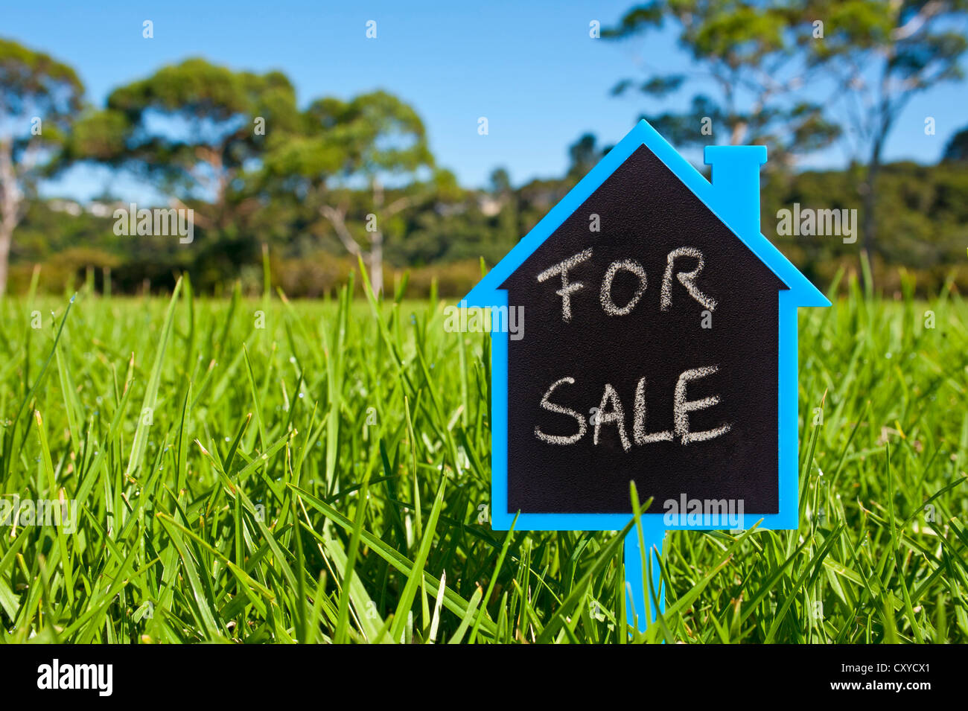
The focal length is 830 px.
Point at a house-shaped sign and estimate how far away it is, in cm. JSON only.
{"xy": [648, 353], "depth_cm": 27.7}
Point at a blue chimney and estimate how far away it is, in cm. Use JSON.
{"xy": [736, 185], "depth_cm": 27.3}
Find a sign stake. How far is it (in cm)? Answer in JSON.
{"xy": [639, 572], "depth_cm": 26.7}
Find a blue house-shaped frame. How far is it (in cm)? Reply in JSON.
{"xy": [744, 225], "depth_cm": 27.4}
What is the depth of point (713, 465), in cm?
27.8
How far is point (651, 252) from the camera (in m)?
0.275
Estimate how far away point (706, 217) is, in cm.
27.6
